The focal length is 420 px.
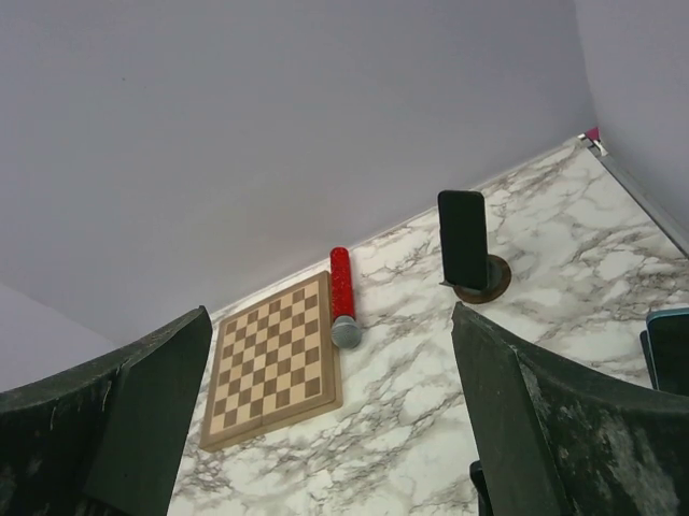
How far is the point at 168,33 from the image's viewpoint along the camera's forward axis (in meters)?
0.61

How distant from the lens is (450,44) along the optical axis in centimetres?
64.4

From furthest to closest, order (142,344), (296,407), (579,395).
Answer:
(296,407)
(142,344)
(579,395)

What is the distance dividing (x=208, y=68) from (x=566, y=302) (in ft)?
2.07

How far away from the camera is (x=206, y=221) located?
84.6 cm

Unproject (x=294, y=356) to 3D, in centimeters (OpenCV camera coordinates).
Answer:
(-9.5, 17.3, 76.2)

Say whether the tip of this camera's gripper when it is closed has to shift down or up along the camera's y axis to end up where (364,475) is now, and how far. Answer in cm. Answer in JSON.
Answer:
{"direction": "down", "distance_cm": 28.1}

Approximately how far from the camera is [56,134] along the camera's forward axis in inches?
27.40

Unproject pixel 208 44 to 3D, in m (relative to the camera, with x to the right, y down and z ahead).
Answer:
(-0.206, -0.320, 0.620)

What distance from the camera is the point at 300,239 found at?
89.7 cm

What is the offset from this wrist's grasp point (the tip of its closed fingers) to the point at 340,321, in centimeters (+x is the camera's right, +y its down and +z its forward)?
(-0.5, 8.6, 57.5)

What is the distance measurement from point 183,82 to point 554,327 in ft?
2.16

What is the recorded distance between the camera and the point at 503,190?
77.4 cm

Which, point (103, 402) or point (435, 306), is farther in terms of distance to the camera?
point (435, 306)

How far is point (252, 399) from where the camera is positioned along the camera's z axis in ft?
2.46

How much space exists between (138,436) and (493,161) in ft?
2.63

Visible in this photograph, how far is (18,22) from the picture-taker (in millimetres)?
583

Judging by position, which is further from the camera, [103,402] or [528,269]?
[528,269]

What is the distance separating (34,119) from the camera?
2.218 ft

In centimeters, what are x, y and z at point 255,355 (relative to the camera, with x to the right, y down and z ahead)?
(-17.8, 18.4, 81.9)

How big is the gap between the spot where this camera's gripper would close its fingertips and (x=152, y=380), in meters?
0.06

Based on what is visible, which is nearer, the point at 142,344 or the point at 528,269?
the point at 142,344

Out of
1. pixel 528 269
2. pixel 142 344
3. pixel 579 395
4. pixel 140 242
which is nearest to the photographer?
pixel 579 395

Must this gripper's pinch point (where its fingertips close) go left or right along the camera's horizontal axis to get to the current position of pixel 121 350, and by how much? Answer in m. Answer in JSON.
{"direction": "left", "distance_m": 0.050}

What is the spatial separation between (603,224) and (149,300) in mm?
939

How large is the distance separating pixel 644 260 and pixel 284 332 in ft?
1.95

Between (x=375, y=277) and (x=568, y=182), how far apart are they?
37.5cm
